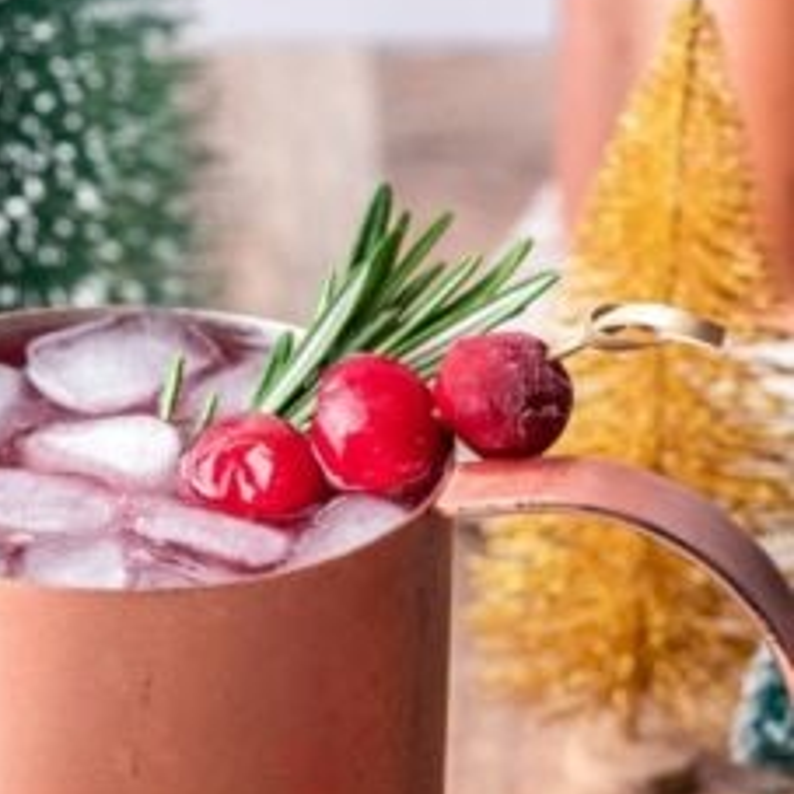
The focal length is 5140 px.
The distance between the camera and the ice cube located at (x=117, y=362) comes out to 702 mm.
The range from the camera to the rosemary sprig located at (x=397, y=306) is 702 mm.
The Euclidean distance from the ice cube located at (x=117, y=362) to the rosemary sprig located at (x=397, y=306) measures 39 mm.
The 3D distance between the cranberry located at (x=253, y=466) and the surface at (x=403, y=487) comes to 20 mm.
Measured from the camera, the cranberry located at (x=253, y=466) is 662 mm away.
